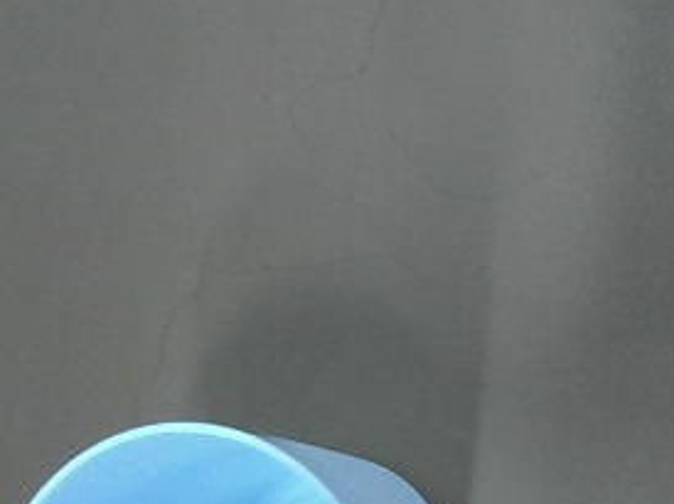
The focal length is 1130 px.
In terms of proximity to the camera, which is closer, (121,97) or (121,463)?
(121,463)

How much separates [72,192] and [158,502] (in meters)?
0.106

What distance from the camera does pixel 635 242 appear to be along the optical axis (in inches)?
10.36

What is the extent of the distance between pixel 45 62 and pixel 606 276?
0.166m

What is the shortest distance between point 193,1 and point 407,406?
0.405 feet

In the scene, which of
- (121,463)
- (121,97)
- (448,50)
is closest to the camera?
(121,463)

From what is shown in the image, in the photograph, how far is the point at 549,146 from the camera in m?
0.274

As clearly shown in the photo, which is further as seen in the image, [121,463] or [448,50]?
[448,50]

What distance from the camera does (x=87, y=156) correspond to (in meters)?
0.317

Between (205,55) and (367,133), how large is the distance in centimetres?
5.1

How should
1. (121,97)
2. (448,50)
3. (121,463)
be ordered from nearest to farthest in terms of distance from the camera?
(121,463), (448,50), (121,97)

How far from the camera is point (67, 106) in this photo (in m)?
0.321

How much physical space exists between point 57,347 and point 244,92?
84mm

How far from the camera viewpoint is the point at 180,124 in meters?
0.309

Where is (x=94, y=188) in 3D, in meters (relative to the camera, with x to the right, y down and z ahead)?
(-0.064, -0.017, 0.315)

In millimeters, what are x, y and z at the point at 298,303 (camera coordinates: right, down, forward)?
(-9, 13, 290)

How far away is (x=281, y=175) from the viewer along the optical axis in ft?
0.974

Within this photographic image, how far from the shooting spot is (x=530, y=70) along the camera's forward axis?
0.278 metres

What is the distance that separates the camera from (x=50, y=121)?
1.057 feet

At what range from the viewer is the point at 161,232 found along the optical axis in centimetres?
30.6

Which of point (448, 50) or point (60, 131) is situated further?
point (60, 131)

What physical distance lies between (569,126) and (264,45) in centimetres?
8.4

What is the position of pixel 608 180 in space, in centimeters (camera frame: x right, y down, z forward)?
(6.5, -1.7, 26.7)
